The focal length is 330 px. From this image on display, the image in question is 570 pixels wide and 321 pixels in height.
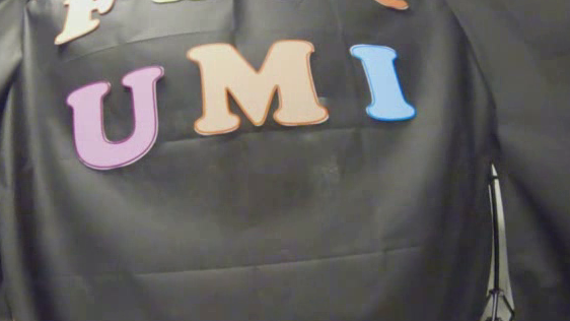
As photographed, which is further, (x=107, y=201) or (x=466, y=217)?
(x=466, y=217)

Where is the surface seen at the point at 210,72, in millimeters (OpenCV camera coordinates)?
(-187, -269, 805)

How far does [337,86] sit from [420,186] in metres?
0.374

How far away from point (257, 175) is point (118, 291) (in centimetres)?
46.9

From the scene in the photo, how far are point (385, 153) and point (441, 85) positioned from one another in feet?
1.113

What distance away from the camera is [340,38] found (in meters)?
0.898

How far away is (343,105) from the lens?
85.2cm

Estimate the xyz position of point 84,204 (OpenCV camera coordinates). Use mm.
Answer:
(-492, 93, 691)

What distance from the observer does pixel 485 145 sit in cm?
94.1

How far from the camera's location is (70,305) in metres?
0.626

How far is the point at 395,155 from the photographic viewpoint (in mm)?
849

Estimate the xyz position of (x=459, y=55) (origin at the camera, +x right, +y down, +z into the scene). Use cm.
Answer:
(58.0, -45.8, 95.8)

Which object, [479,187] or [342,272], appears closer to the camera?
[342,272]

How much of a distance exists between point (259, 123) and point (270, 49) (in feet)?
0.838

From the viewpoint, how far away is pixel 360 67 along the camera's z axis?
0.890m

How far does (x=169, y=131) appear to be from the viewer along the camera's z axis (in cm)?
76.1

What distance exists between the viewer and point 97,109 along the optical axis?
756 millimetres

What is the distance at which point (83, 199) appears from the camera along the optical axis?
0.693 meters

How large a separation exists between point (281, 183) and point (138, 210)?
13.71 inches

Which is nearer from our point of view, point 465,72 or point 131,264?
point 131,264

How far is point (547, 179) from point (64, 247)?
1.408 meters
